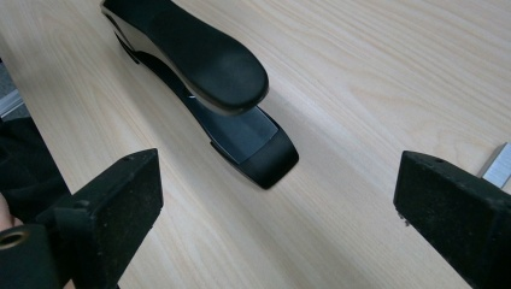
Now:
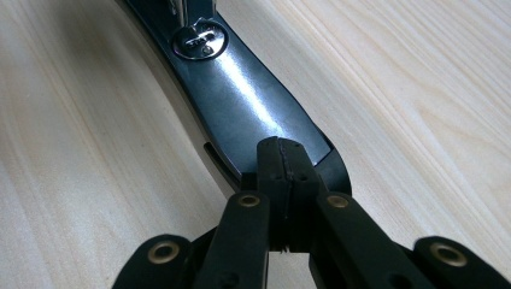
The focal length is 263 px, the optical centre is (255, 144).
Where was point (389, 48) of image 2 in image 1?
[326, 52]
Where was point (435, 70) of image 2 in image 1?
[363, 57]
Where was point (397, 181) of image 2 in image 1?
[333, 140]
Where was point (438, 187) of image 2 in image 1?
[364, 138]
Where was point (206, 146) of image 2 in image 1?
[211, 143]
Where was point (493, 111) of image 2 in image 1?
[412, 75]
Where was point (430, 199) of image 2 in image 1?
[359, 147]
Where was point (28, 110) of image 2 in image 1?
[122, 143]
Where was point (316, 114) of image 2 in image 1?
[276, 110]
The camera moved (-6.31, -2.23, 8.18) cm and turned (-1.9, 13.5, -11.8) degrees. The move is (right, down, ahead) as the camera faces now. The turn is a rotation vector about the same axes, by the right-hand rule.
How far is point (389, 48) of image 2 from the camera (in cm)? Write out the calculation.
Match in image 1: (326, 52)
Lens distortion: small
With the camera's turn undone = (326, 52) rotated by (1.9, -13.5, 11.8) degrees = (281, 56)
Disparity in x = 281 - 389 = -108 px
Pixels from centre = 281 - 255 = 26 px
Depth = (focal length · move right - pixels from centre · move ahead) / disparity = (263 · (-6.31) - 26 · 8.18) / (-108) = (-1659.53 - 212.68) / (-108) = -1872.21 / (-108) = 17.3 cm
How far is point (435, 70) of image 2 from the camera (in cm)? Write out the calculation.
Match in image 1: (363, 57)
Lens distortion: small
With the camera's turn undone = (363, 57) rotated by (1.9, -13.5, 11.8) degrees = (312, 70)
Disparity in x = 312 - 435 = -123 px
Pixels from centre = 312 - 255 = 57 px
Depth = (focal length · move right - pixels from centre · move ahead) / disparity = (263 · (-6.31) - 57 · 8.18) / (-123) = (-1659.53 - 466.26) / (-123) = -2125.79 / (-123) = 17.3 cm
